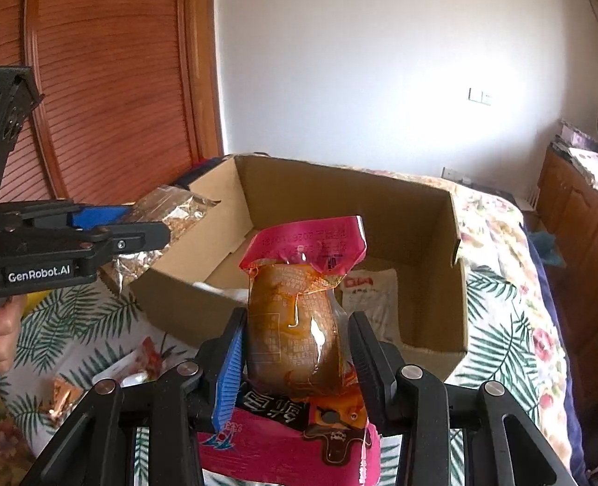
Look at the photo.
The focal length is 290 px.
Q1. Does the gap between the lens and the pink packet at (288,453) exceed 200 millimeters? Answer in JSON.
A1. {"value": false}

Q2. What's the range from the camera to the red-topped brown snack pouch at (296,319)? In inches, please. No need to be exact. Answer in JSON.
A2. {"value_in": 4}

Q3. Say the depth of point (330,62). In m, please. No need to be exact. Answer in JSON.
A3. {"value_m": 1.67}

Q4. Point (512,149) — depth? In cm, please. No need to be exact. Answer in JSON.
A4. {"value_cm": 151}

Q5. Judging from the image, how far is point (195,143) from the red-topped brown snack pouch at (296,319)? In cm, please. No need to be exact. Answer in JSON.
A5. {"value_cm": 135}

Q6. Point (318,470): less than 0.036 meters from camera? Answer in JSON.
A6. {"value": false}

